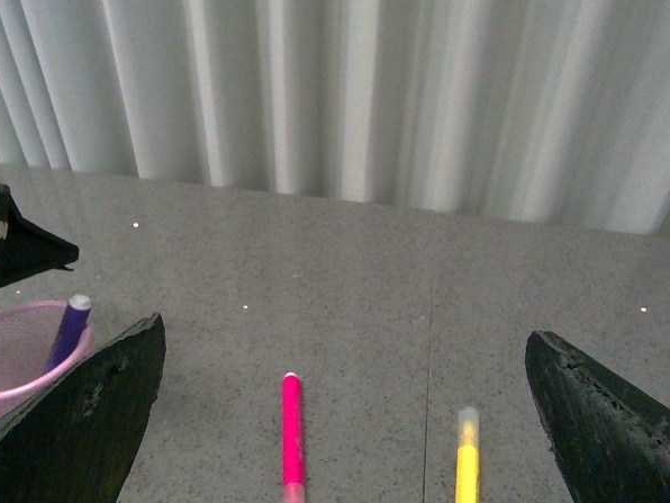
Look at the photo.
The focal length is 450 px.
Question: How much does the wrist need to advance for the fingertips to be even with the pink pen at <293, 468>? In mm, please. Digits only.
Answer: 115

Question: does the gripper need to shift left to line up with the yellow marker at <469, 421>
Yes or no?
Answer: No.

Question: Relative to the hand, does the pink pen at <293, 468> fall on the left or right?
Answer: left

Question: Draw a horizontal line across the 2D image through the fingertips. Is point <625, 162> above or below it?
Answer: Above.

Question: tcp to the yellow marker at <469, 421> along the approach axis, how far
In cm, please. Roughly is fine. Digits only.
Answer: 16

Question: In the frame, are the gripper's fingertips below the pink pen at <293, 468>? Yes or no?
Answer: No.

